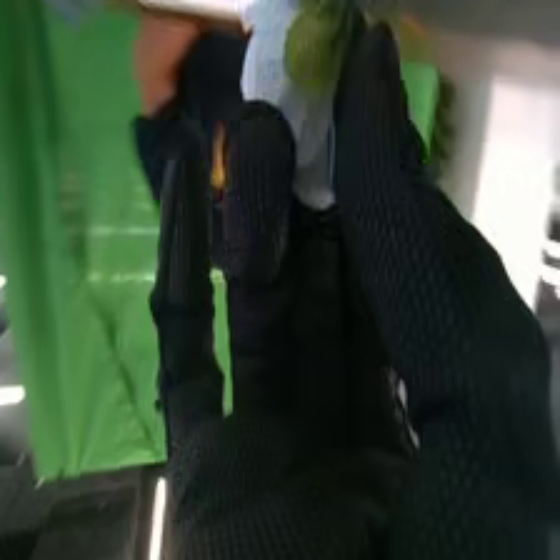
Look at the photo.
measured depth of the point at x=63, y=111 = 101.4 cm
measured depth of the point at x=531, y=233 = 208.5 cm
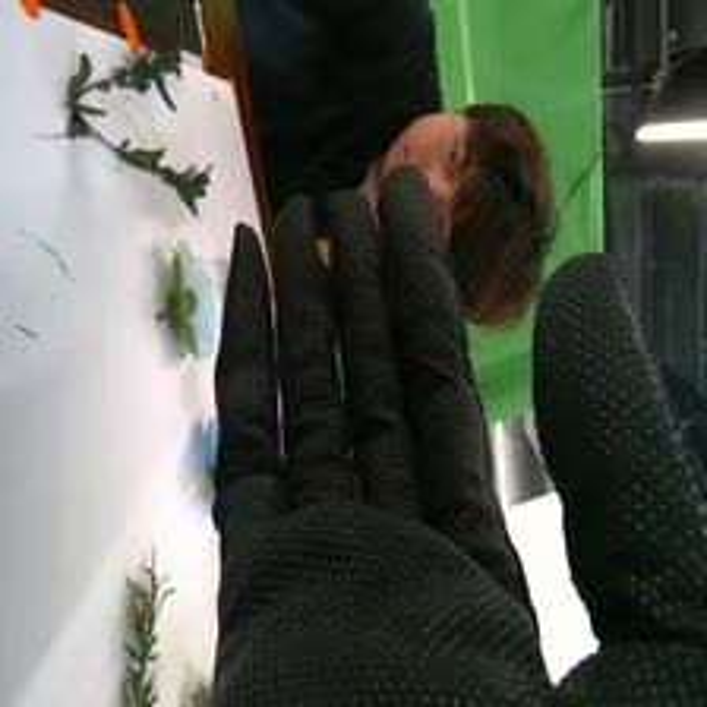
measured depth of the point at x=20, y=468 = 15.1 cm
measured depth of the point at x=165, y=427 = 23.7 cm
